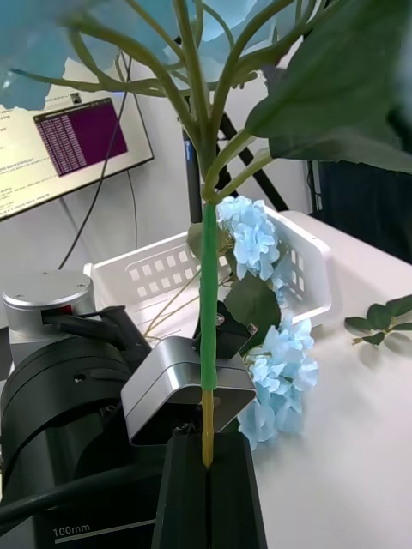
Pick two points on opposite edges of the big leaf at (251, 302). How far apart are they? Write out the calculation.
Real size: about 7.5 cm
Endpoints: (243, 279), (263, 338)
Apparent size = sqrt((263 - 243)^2 + (338 - 279)^2) = 62 px
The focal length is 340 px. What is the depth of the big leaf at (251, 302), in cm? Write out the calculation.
Distance from the camera = focal length * real size / apparent size = 340 * 7.5 / 62 = 41.1 cm
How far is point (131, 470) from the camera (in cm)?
13.0
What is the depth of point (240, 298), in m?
0.403
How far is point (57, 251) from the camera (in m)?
2.043
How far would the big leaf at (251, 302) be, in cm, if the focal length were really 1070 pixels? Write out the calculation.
Distance from the camera = focal length * real size / apparent size = 1070 * 7.5 / 62 = 129.4 cm
